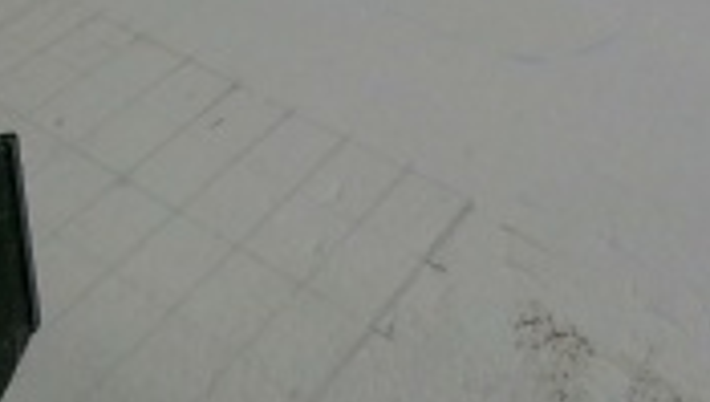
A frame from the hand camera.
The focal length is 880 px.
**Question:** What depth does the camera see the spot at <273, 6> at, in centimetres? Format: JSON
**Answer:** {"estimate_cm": 28.8}

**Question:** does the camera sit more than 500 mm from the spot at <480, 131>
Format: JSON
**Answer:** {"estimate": false}

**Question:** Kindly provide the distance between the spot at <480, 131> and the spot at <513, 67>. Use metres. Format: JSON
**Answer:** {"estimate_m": 0.033}

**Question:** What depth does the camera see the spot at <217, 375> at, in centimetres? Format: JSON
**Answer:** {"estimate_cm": 19.4}

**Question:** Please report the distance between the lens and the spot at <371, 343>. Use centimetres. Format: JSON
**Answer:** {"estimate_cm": 20.2}

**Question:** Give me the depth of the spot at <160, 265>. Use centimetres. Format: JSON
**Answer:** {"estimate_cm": 21.3}

